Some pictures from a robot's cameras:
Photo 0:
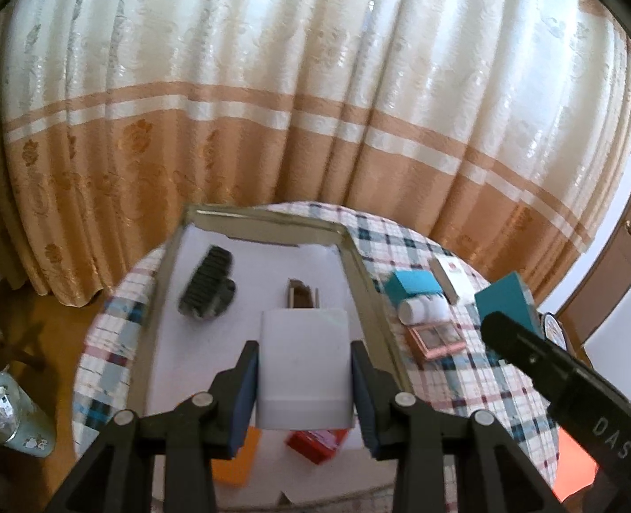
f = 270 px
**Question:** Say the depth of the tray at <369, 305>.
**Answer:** 25.9 cm.

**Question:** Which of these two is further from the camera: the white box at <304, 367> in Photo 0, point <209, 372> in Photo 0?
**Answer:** Point <209, 372> in Photo 0.

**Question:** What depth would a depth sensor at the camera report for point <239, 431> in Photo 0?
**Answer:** 6.9 cm.

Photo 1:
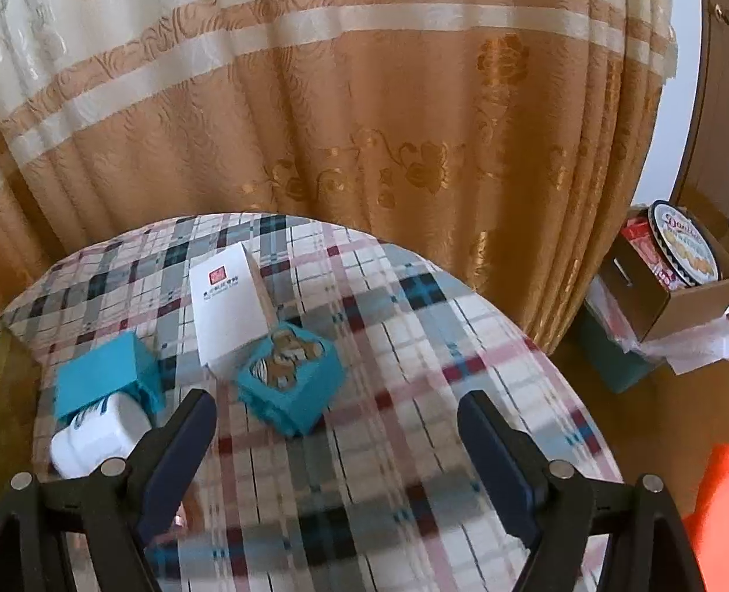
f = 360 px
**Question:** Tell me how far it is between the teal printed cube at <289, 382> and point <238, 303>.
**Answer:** 6.3 cm.

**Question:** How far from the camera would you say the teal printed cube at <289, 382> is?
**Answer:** 14.5 cm.

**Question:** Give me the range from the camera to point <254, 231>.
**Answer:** 26.1 cm.

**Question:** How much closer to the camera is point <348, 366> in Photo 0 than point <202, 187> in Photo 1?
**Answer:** 21.8 cm.

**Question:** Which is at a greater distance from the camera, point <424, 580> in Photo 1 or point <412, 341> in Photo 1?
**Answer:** Point <412, 341> in Photo 1.

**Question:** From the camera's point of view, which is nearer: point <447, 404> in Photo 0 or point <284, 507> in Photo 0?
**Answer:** Point <284, 507> in Photo 0.

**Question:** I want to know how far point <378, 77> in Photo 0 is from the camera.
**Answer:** 37.5 cm.

